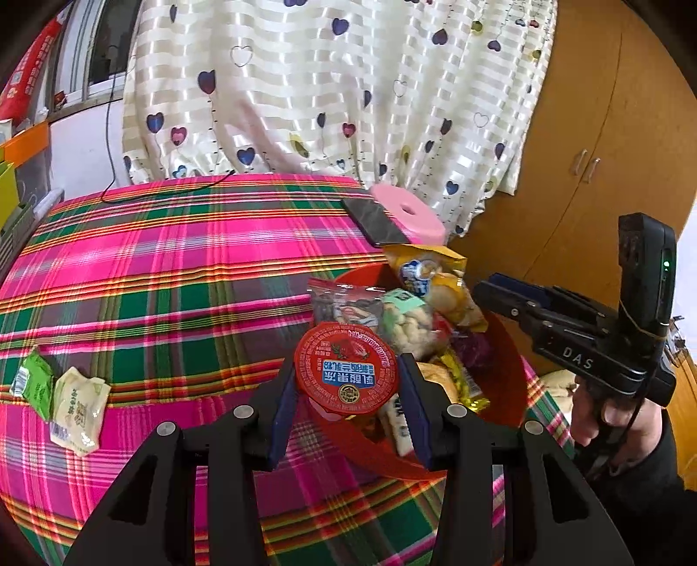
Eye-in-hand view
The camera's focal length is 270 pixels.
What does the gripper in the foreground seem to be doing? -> Picking up or placing snacks
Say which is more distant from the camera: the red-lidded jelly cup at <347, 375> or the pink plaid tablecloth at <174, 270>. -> The pink plaid tablecloth
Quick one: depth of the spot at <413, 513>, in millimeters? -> ~153 mm
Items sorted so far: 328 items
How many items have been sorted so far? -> So far, 328 items have been sorted.
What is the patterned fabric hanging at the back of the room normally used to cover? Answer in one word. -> Window
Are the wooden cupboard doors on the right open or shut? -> They are shut
